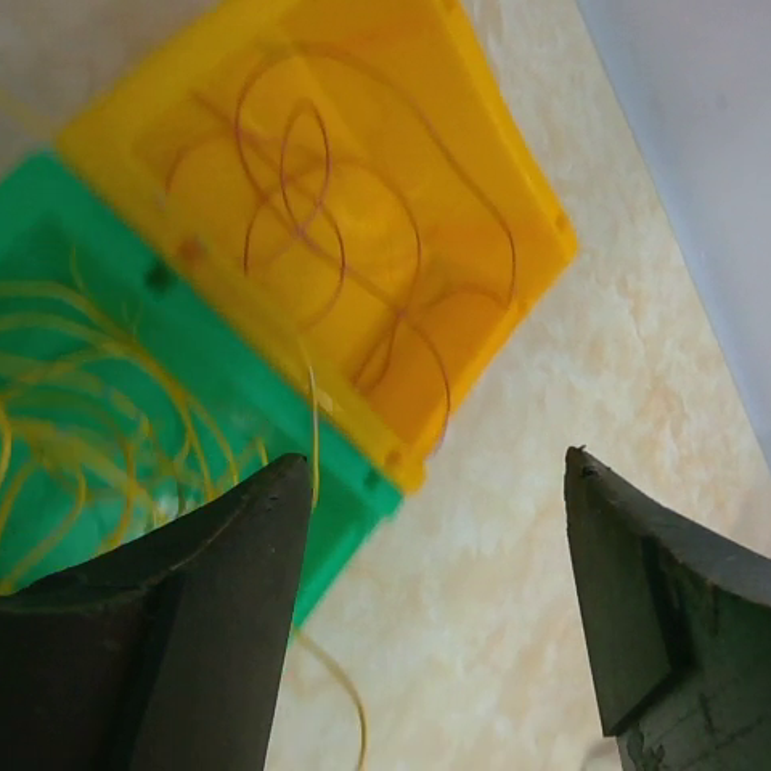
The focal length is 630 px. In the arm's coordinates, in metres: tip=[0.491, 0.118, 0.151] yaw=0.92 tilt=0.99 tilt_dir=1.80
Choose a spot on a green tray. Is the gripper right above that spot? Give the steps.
Green tray: at (39, 228)
Spot straight below the gripper: (323, 433)
Gap right in the image ≈ -0.067 m
Gap up in the image ≈ 0.056 m
Image right, in the arm's axes = (cos(yaw), sin(yaw)) = (cos(0.92), sin(0.92)) = (0.606, 0.796)
Image up, in the arm's axes = (-sin(yaw), cos(yaw)) = (-0.796, 0.606)
Move = gap right × image right + gap up × image up = -0.067 × (0.606, 0.796) + 0.056 × (-0.796, 0.606) = (-0.085, -0.019) m
New position = tip + move = (0.491, 0.118) + (-0.085, -0.019) = (0.406, 0.099) m
Length of the move = √((-0.085)² + (-0.019)²) = 0.087 m
Lined up (within 0.02 m)? 0.087 ≥ 0.02, so no
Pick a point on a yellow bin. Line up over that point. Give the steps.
Yellow bin: at (320, 156)
Spot straight below the gripper: (323, 433)
Gap right in the image ≈ 0.048 m
Gap up in the image ≈ 0.093 m
Image right, in the arm's axes = (cos(yaw), sin(yaw)) = (cos(0.92), sin(0.92)) = (0.606, 0.796)
Image up, in the arm's axes = (-sin(yaw), cos(yaw)) = (-0.796, 0.606)
Move = gap right × image right + gap up × image up = 0.048 × (0.606, 0.796) + 0.093 × (-0.796, 0.606) = (-0.045, 0.095) m
New position = tip + move = (0.491, 0.118) + (-0.045, 0.095) = (0.446, 0.213) m
Length of the move = √((-0.045)² + 0.095²) = 0.105 m
Lined up to begin with (within 0.02 m)? 0.105 ≥ 0.02, so no
